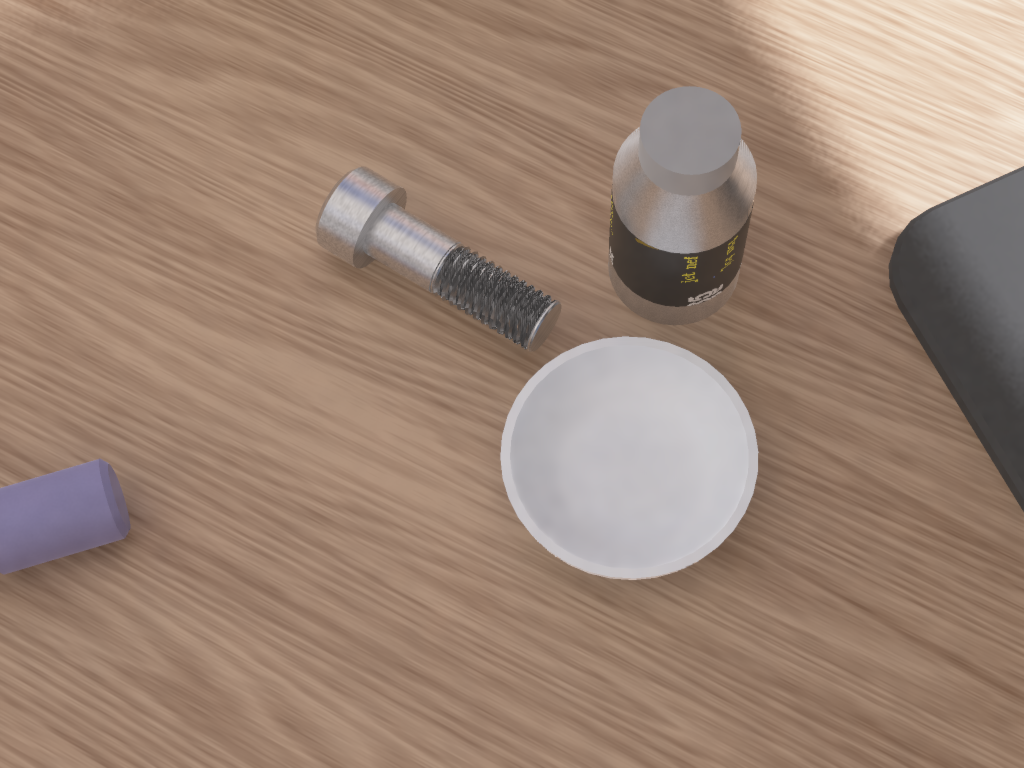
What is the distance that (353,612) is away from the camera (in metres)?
0.602

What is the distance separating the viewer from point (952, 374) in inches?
24.32

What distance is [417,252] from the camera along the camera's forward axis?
24.50 inches

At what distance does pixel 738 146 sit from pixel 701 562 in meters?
0.135

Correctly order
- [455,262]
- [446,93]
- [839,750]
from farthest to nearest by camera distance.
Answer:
[446,93] > [455,262] > [839,750]

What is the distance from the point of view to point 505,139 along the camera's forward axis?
2.184 ft

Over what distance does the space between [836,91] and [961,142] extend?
0.154 ft

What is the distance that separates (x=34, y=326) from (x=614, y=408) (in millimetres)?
198

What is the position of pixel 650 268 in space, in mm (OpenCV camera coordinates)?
(44, -37, 602)

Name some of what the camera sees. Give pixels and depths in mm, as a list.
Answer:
- bottle (681, 208): 571 mm
- bowl (629, 457): 615 mm

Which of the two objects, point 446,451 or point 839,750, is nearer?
point 839,750

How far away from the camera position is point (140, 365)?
63.6 centimetres

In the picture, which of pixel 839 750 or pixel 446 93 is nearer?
pixel 839 750

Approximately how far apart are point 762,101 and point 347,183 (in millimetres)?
153

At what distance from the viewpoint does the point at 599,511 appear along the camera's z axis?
608mm

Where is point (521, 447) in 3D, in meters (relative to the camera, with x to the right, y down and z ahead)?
(0.003, 0.020, 0.607)

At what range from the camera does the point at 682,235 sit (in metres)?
0.577

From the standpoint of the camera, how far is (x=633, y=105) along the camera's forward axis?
2.197ft
